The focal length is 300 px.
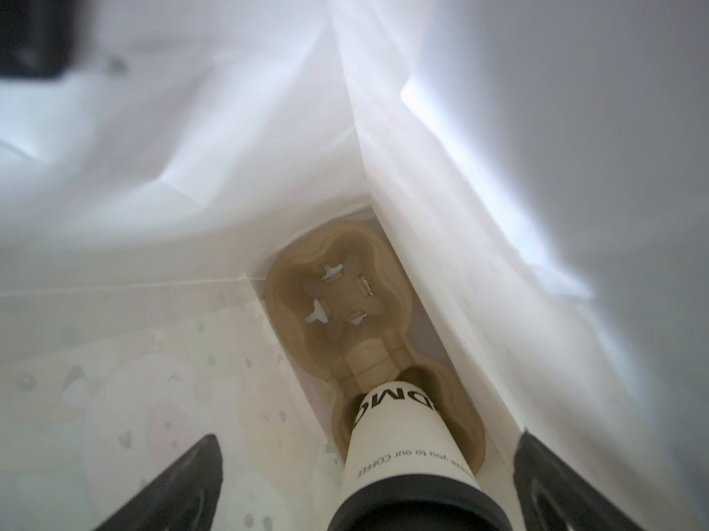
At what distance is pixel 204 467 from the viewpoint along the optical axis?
0.268 feet

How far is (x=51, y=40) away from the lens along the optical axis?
5.3cm

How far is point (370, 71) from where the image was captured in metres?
0.076

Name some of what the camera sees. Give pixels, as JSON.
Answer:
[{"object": "cup carrier", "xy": [341, 294]}]

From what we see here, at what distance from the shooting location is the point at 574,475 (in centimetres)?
6.7

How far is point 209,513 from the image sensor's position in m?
0.084

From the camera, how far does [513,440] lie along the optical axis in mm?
181
